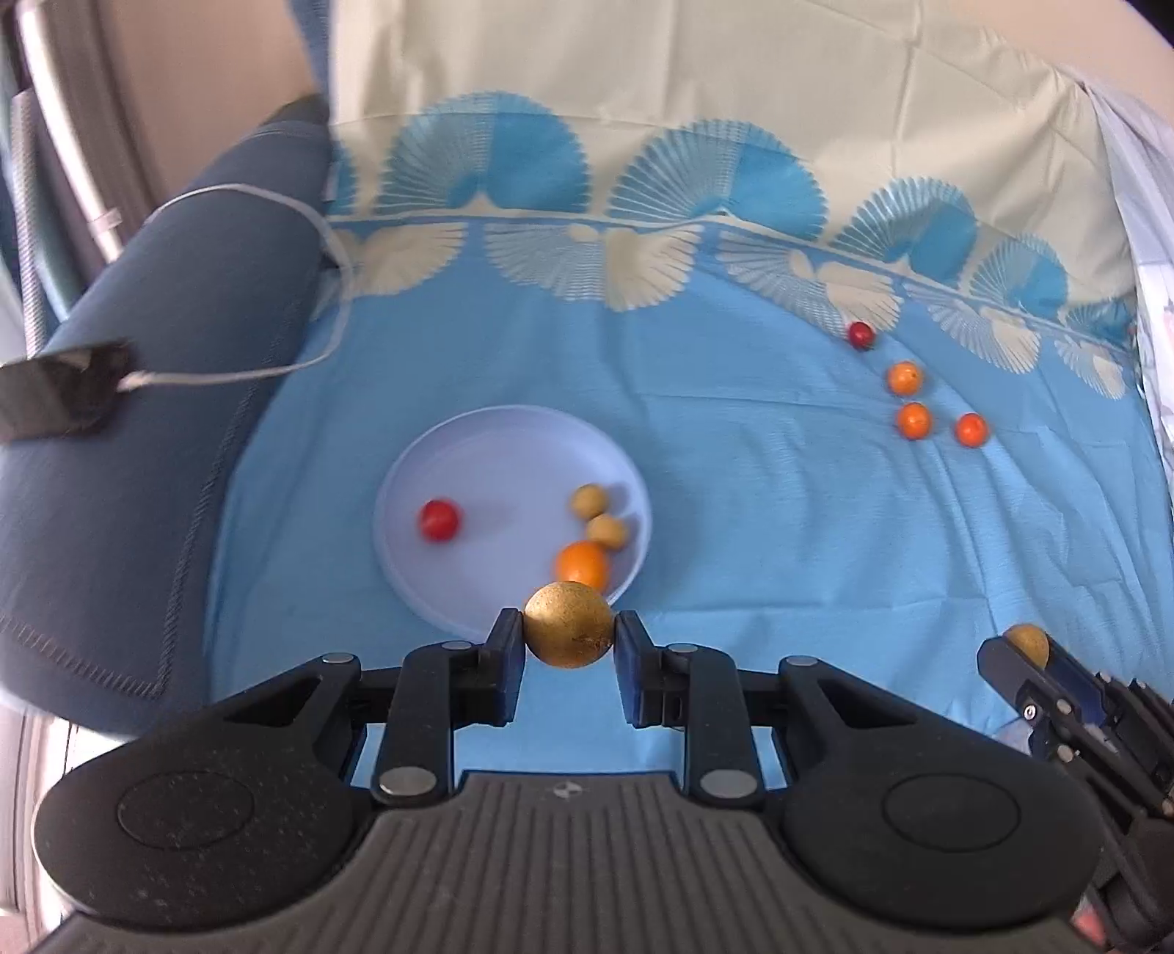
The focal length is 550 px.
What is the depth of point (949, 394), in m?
0.50
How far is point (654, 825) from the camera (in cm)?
5.2
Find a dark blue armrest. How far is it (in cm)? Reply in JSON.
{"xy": [184, 331], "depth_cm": 32.3}
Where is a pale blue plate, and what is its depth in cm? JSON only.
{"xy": [470, 456], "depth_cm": 41.5}
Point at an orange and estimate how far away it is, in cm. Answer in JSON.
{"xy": [582, 563], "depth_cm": 35.1}
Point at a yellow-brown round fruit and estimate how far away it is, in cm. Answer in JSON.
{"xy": [569, 624], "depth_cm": 13.4}
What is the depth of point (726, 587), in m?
0.38
